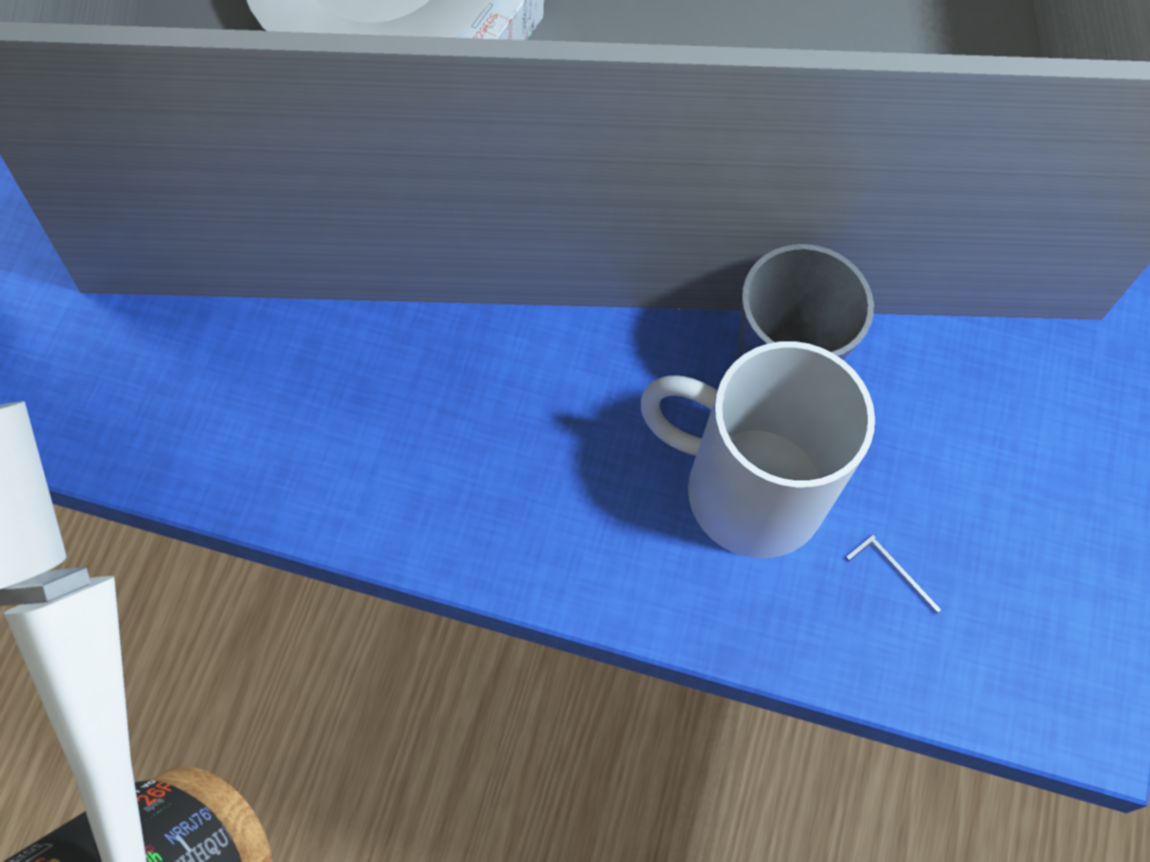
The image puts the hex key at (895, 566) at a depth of 29in.
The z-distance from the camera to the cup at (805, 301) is 29in.
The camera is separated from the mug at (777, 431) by 30in.
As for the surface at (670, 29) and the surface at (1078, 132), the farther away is the surface at (670, 29).
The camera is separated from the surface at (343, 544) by 28in.
